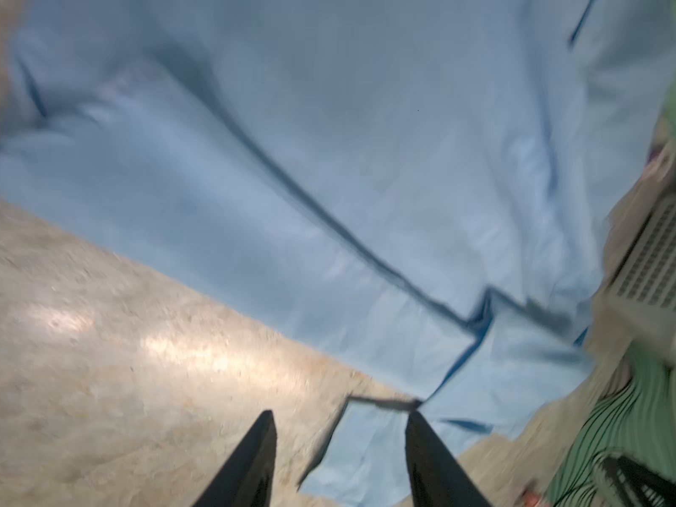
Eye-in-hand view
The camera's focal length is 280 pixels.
The distance from the camera to point column 572, row 113 comes out to 24.5cm.
The estimated depth of point column 473, row 77 from the camera is 25.4cm.
In camera coordinates, point column 456, row 47 has a depth of 23.9cm.
Point column 286, row 387 has a depth from the camera of 25.6cm.
Looking through the camera, point column 414, row 121 is about 24.0cm away.
In this image, the depth of point column 163, row 460 is roughly 22.4cm.
